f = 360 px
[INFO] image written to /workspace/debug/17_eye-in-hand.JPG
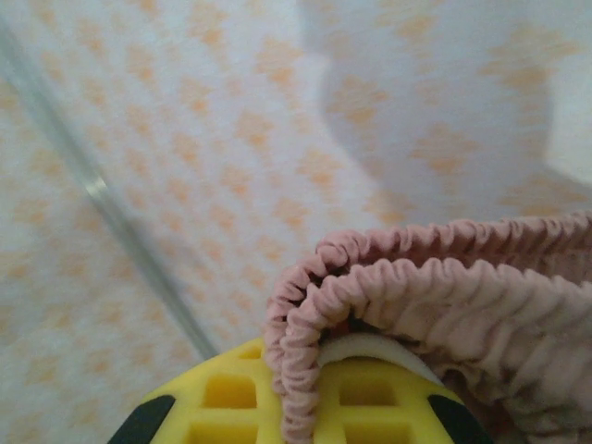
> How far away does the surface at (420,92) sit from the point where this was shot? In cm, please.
31.8 cm
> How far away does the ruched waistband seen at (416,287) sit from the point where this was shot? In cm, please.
6.0 cm
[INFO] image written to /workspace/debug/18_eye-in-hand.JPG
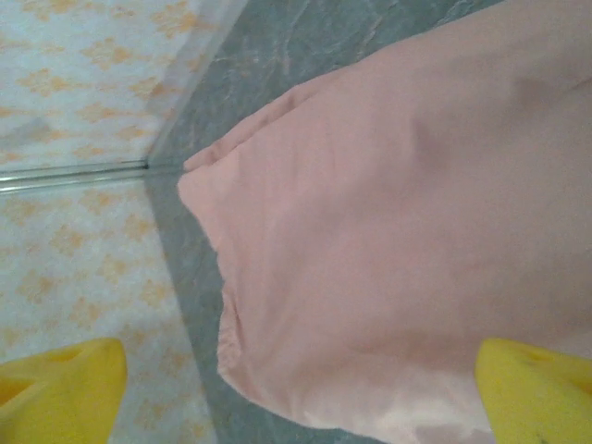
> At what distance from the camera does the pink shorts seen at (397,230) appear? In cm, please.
23.2 cm
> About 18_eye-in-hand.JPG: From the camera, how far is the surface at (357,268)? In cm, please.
26.7 cm
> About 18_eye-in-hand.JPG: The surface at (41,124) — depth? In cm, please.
52.2 cm
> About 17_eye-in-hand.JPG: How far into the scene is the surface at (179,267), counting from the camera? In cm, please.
75.8 cm
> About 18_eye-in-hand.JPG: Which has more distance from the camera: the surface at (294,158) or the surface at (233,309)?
The surface at (233,309)
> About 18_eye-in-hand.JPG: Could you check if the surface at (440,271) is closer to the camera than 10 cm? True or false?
False
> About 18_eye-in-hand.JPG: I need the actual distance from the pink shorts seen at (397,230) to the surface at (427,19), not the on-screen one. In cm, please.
12.9 cm
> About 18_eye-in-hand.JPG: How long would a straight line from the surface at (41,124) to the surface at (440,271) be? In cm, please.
57.9 cm
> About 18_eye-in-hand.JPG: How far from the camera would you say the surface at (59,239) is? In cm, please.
66.8 cm
